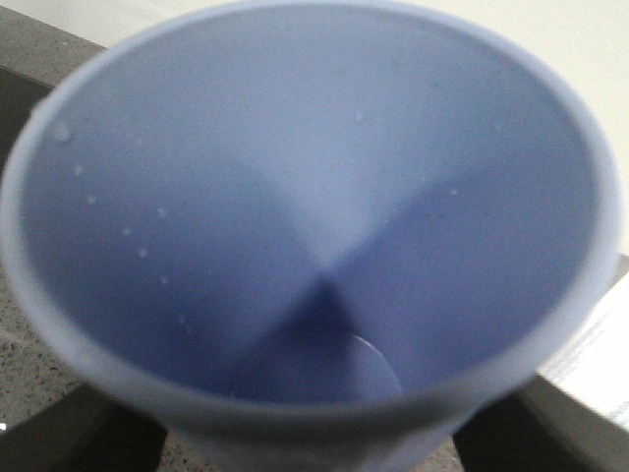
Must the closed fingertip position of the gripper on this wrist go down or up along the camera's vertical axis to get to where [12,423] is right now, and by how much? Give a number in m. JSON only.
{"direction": "down", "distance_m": 0.052}

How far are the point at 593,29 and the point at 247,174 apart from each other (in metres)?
0.38

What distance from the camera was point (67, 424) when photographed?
0.238 feet

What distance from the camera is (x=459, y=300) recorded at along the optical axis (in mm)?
108

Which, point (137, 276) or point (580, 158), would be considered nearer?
point (580, 158)

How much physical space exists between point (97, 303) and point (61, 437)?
0.02m

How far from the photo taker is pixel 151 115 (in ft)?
0.31

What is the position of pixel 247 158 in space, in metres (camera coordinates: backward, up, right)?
(-0.116, 0.016, -0.017)

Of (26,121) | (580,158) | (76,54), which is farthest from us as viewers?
(76,54)

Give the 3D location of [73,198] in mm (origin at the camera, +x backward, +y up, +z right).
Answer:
(-79, 4, -40)

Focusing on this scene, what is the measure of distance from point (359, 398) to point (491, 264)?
79mm

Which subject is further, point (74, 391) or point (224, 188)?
point (224, 188)

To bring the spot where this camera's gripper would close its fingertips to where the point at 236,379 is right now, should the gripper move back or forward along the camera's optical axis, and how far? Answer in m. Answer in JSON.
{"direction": "forward", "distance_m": 0.036}

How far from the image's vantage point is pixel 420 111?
3.94 inches

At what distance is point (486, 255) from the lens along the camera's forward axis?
0.314 ft

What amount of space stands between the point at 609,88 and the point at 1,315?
46.0cm

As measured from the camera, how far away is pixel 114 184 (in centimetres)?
9.0

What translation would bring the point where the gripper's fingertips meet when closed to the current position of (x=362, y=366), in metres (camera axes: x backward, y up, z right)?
(-0.043, -0.015, 0.014)

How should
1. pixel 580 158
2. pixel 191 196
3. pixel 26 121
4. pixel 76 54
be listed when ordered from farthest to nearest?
pixel 76 54
pixel 26 121
pixel 191 196
pixel 580 158

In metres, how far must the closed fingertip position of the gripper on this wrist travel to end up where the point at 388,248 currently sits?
0.04

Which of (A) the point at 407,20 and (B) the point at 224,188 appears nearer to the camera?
(A) the point at 407,20

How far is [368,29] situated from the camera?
96 mm

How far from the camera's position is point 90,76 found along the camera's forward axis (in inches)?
3.27

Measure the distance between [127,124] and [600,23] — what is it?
41.2 centimetres

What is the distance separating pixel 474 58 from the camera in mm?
87

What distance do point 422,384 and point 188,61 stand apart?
3.27 inches

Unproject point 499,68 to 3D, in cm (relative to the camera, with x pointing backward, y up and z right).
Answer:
(-8.3, 2.7, 3.1)
